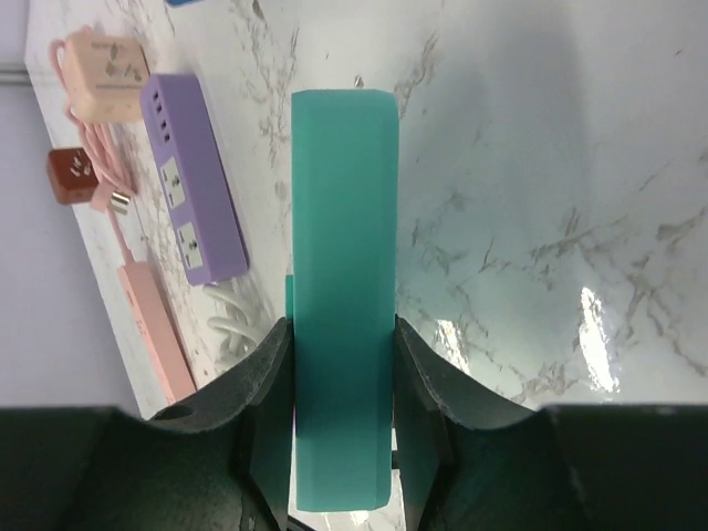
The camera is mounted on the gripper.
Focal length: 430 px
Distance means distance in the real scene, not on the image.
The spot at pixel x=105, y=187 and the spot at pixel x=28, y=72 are 50.1 centimetres apart.
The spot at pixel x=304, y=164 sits 11.9 centimetres from the camera.
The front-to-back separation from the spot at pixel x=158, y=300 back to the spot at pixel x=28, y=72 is 25.9 centimetres.
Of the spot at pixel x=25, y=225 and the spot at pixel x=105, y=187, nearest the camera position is the spot at pixel x=105, y=187.
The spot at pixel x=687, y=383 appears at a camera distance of 14.0 centimetres.
